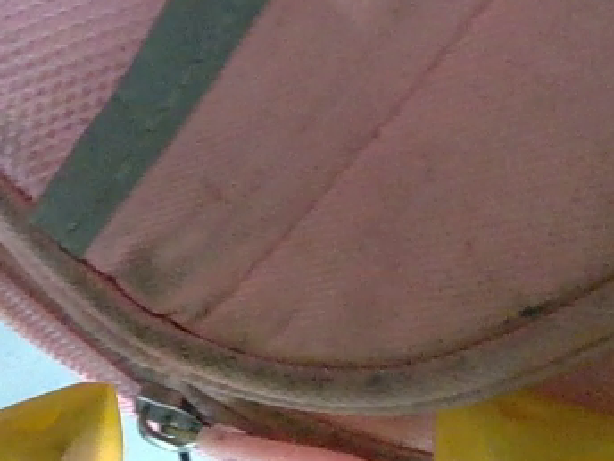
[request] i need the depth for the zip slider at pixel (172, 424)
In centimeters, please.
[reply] 10.8 cm.
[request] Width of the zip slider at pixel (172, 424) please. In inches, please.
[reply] 0.4 in.
